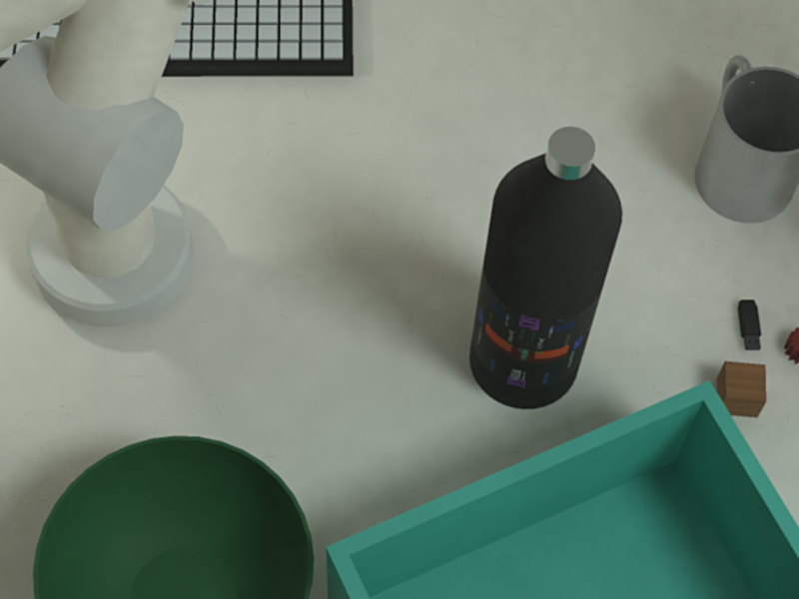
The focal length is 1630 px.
Q: Say which is nearer to the lens: the block at (742, 387) or the bottle at (543, 273).
A: bottle
Q: How far from the camera would you say the plug at (749, 323) is in centimetres? Just the number.
A: 131
Q: How much distance separates the camera from the spot at (74, 161) in centimetres? Just the number.
A: 112
Q: Need depth of the spot at (732, 430) from the camera. (in centimetres) Just the number.
A: 115
Q: Is it the mug at (762, 124) or the spot at (119, 492) that's closer to the camera?
A: spot at (119, 492)
Q: the depth at the spot at (66, 265) in centimetres? Just the number.
A: 129
Q: Estimate the camera's range to the spot at (264, 529). (in centimetres) Just the number.
A: 120
